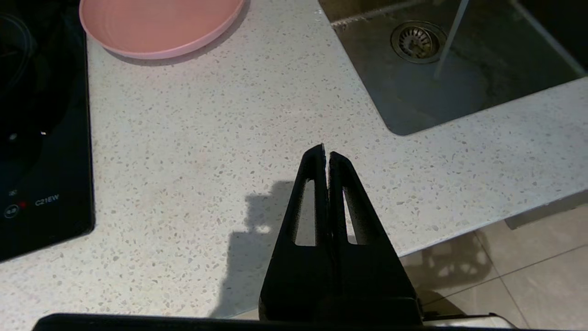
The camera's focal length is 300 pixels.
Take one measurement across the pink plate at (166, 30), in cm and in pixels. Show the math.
True size ≈ 15.3 cm
Endpoints: (84, 30), (226, 30)
Apparent size = 226 − 84 = 142 px
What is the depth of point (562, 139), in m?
0.28
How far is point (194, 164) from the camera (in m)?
0.29
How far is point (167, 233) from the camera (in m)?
0.27
